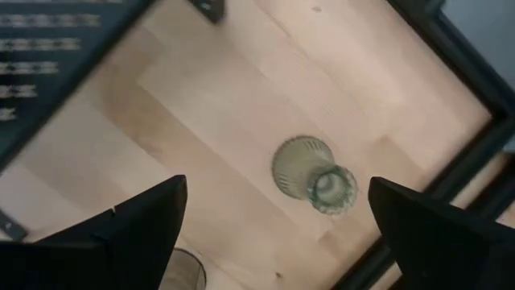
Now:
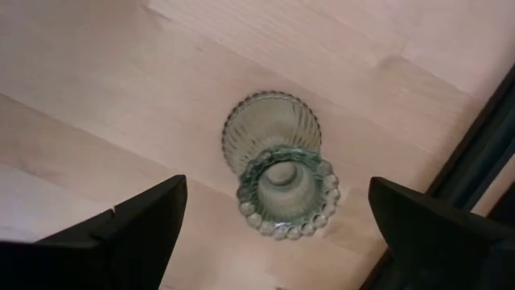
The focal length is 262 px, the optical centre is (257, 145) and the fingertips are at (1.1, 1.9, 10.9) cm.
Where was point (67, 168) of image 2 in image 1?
[167, 148]
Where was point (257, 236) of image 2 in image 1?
[274, 229]
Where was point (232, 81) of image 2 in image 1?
[291, 124]
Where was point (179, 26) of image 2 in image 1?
[273, 85]
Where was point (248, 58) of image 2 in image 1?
[305, 114]
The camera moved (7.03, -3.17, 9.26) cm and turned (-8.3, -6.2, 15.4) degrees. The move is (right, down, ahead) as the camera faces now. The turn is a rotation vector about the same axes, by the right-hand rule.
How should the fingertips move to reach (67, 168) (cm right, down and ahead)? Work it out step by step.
Match in image 1: (167, 148)
Lens distortion: small
With the camera's turn undone = (167, 148) rotated by (8.3, 6.2, -15.4) degrees = (196, 130)
Disparity in x = 196 − 67 = 129 px
Pixels from centre = 196 − 257 = -61 px
Depth = (focal length × move right − pixels from centre × move ahead) ÷ disparity = (262 × 7.03 − (-61) × 9.26) ÷ 129 = (1841.86 − (-564.86)) ÷ 129 = 2406.72 ÷ 129 = 18.7 cm
Right of the camera = (x − centre x) × depth ÷ focal length = (67 − 257) × 18.7 ÷ 262 = -13.6 cm
Down from the camera = (y − centre y) × depth ÷ focal length = (168 − 145) × 18.7 ÷ 262 = 1.6 cm
From the fingertips = (right, down, depth) − fingertips = (-13.6, 1.6, 18.7) − (1.1, 1.9, 10.9) = (-14.7, -0.3, 7.8) cm
Would closing now pinch that exact spot? no
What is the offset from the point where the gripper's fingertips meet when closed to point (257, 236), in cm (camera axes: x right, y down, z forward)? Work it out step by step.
Match in image 1: (274, 229)
Lens distortion: small
With the camera's turn undone = (274, 229) rotated by (8.3, 6.2, -15.4) degrees = (318, 179)
Disparity in x = 318 − 257 = 61 px
Pixels from centre = 318 − 257 = 61 px
Depth = (focal length × move right − pixels from centre × move ahead) ÷ disparity = (262 × 7.03 − 61 × 9.26) ÷ 61 = (1841.86 − 564.86) ÷ 61 = 1277 ÷ 61 = 20.9 cm
Right of the camera = (x − centre x) × depth ÷ focal length = (257 − 257) × 20.9 ÷ 262 = 0.0 cm
Down from the camera = (y − centre y) × depth ÷ focal length = (236 − 145) × 20.9 ÷ 262 = 7.3 cm
From the fingertips = (right, down, depth) − fingertips = (0.0, 7.3, 20.9) − (1.1, 1.9, 10.9) = (-1.1, 5.4, 10.0) cm
Would closing now pinch that exact spot? no
